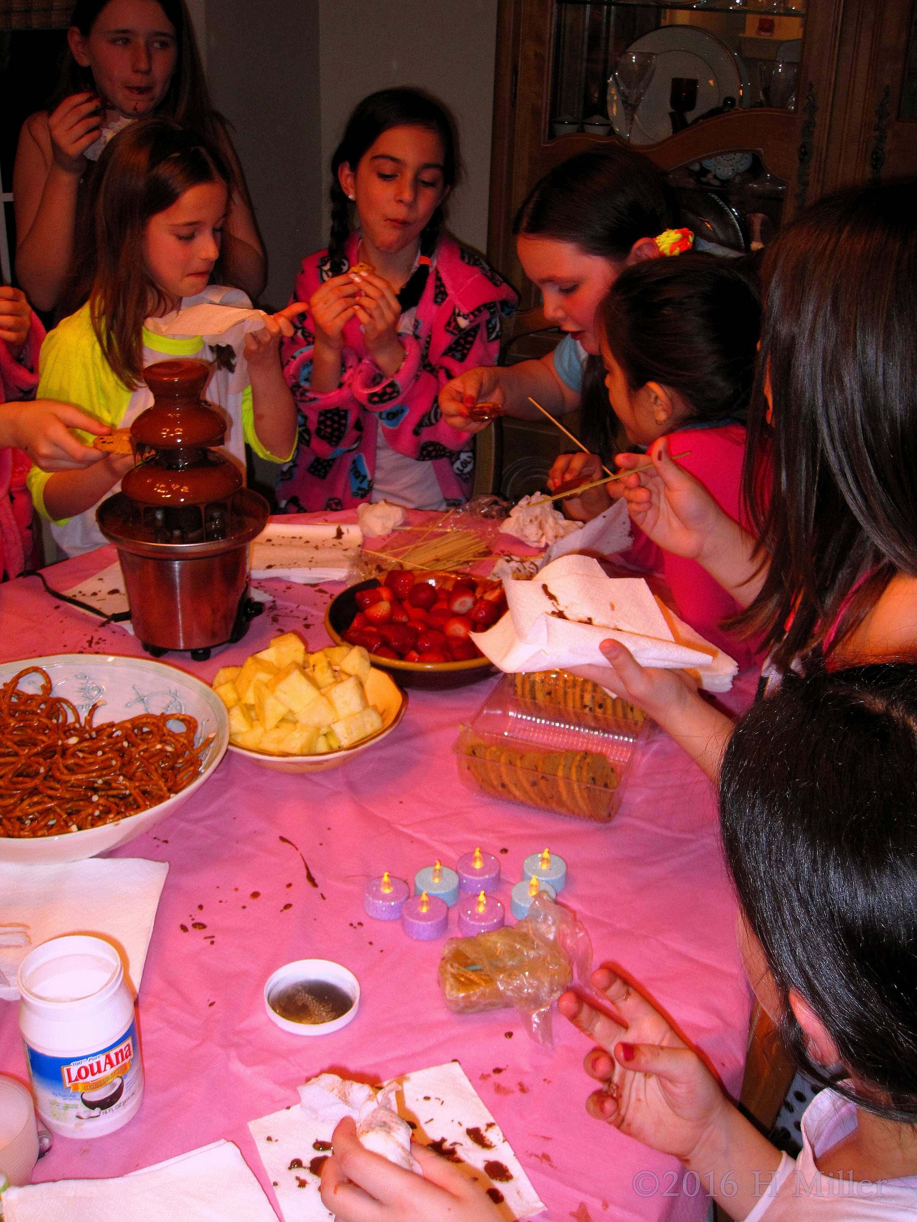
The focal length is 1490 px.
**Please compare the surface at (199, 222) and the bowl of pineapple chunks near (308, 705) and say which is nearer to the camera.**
Should be the bowl of pineapple chunks near (308, 705).

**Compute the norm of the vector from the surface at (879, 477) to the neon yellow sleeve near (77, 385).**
About 3.3 feet.

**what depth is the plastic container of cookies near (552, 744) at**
3.9 feet from the camera.

